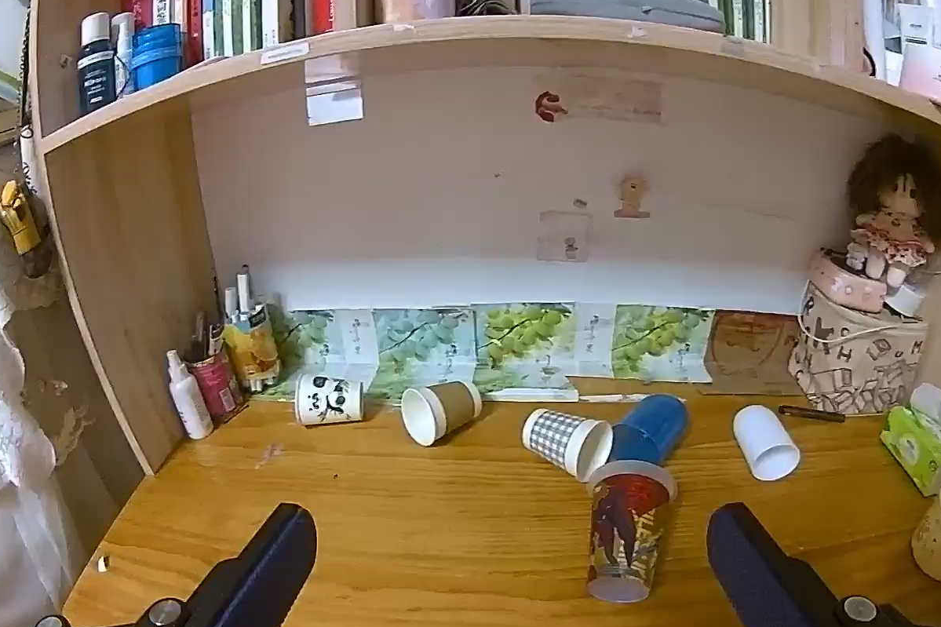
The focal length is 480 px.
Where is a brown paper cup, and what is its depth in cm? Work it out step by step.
Location: (433, 410)
Opposite edges: (402, 419), (481, 407)
Apparent size = √((481 − 402)² + (419 − 407)²) = 80 px
Actual size ≈ 10.0 cm
Distance from the camera = focal length × actual size ÷ apparent size = 480 × 10.0 ÷ 80 = 60.0 cm
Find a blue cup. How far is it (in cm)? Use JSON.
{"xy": [647, 435], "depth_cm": 50.7}
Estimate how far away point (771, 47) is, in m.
0.250
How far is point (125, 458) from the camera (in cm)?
49.7
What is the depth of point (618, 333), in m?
0.707
